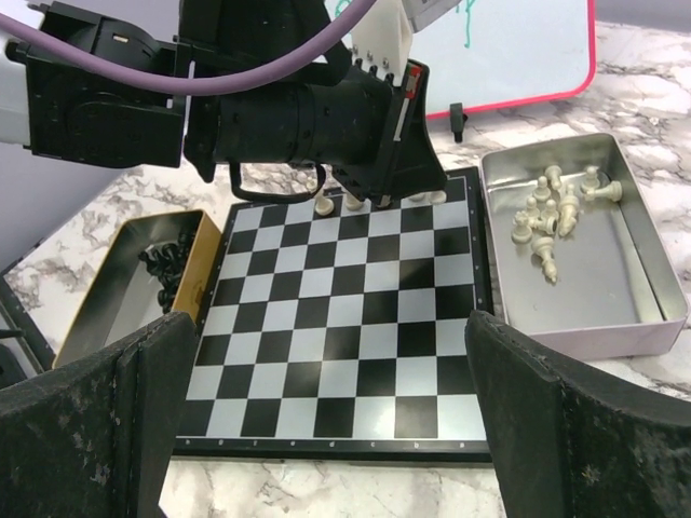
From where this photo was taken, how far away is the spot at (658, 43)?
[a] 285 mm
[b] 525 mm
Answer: b
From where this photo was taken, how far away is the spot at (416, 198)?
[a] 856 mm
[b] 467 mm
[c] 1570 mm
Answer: b
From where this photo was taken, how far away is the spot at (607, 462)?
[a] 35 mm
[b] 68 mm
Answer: b
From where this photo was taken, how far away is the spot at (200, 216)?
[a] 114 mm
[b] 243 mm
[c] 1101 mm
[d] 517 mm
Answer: d
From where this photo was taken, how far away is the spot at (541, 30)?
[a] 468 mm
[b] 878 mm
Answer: a
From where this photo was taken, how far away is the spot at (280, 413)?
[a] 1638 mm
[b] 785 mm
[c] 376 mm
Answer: c
